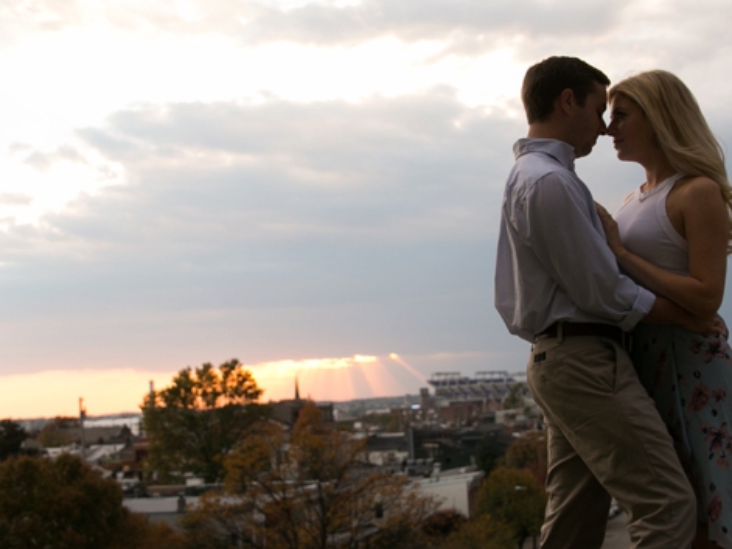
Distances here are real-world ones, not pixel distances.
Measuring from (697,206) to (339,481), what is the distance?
27.3 metres

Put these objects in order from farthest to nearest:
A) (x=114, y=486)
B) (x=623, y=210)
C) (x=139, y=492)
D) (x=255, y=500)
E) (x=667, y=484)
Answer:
(x=139, y=492) → (x=114, y=486) → (x=255, y=500) → (x=623, y=210) → (x=667, y=484)

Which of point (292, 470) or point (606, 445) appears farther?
point (292, 470)

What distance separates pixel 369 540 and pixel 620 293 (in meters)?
26.9

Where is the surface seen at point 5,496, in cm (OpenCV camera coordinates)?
(-1228, 758, 3488)

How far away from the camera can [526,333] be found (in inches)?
163

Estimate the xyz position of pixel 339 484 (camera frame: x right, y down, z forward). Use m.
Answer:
(-0.78, 6.31, 30.42)

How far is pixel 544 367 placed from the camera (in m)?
3.96

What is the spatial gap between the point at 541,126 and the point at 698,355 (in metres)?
1.14

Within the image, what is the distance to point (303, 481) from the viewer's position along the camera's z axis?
30.7m

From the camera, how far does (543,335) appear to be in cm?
404

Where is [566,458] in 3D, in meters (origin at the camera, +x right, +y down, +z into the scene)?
(0.83, 0.76, 4.17)

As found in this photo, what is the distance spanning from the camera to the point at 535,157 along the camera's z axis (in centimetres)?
402

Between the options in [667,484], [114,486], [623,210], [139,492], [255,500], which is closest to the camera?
[667,484]

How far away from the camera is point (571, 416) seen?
3861 millimetres

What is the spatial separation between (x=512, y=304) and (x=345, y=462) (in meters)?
27.3

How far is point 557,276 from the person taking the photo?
386 centimetres

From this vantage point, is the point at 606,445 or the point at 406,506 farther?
the point at 406,506

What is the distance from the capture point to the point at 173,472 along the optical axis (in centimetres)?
6662

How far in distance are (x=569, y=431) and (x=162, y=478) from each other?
71.9 metres

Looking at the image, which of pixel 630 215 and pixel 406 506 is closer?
pixel 630 215

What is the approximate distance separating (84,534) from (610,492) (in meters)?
34.0

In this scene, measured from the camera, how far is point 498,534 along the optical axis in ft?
169
